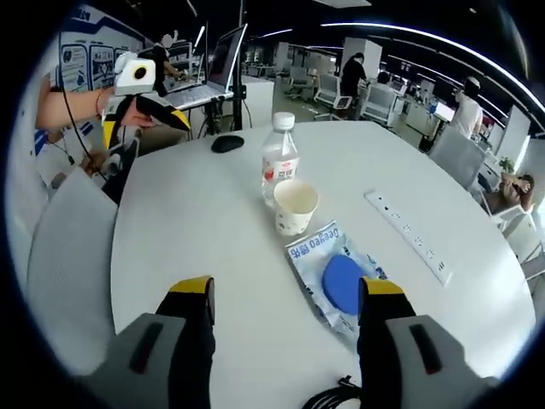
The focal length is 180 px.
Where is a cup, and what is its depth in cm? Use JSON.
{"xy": [295, 198], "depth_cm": 28.4}
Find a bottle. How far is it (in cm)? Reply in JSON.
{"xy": [281, 157], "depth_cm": 26.5}
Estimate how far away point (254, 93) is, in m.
1.706
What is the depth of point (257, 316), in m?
0.201
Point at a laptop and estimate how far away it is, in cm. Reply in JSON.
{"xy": [197, 95], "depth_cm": 47.8}
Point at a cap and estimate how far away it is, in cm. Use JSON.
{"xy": [283, 119], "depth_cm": 23.4}
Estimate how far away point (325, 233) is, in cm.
28.3
